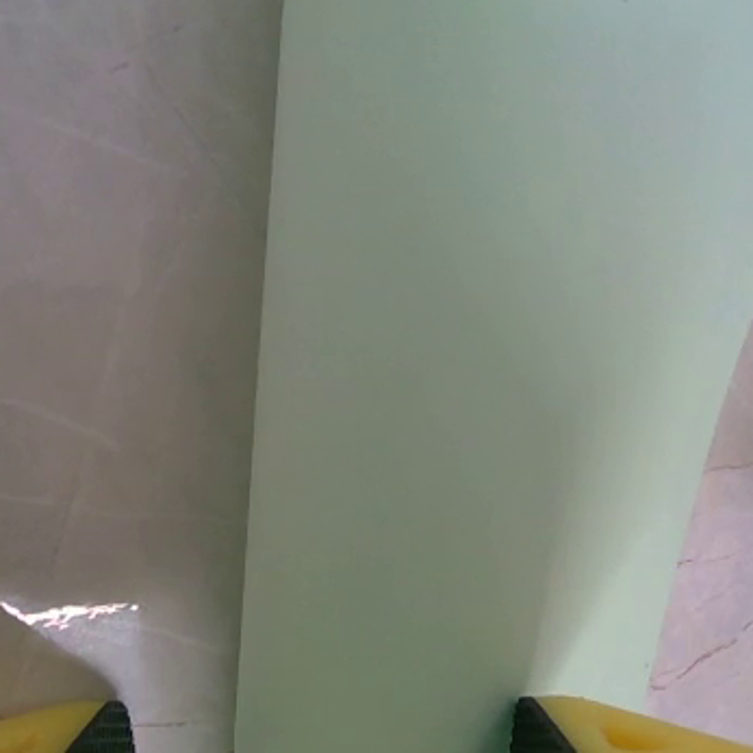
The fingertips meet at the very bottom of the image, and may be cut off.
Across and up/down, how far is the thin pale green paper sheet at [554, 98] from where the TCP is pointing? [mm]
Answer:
Right 26 mm, then up 63 mm
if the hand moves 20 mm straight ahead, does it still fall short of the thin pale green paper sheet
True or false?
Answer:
True
